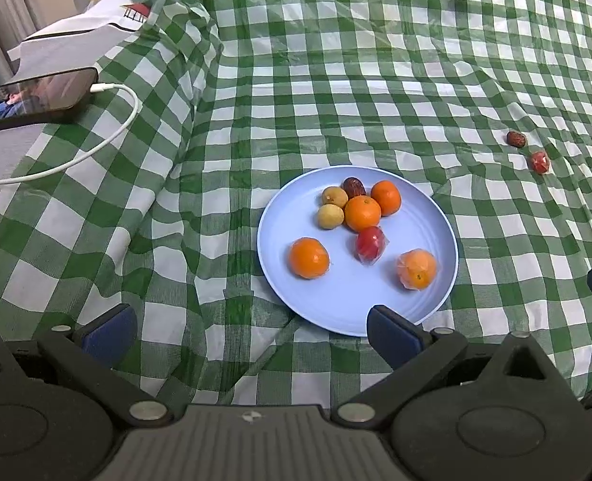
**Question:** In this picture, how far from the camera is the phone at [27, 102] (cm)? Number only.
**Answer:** 24.3

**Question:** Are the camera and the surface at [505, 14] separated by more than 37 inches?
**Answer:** No.

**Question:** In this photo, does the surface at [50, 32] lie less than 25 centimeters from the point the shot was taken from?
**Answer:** No.

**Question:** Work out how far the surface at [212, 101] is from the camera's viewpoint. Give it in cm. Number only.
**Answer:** 50.8

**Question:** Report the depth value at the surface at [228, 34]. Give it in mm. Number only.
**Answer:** 540

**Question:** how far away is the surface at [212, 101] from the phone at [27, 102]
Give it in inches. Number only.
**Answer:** 12.0

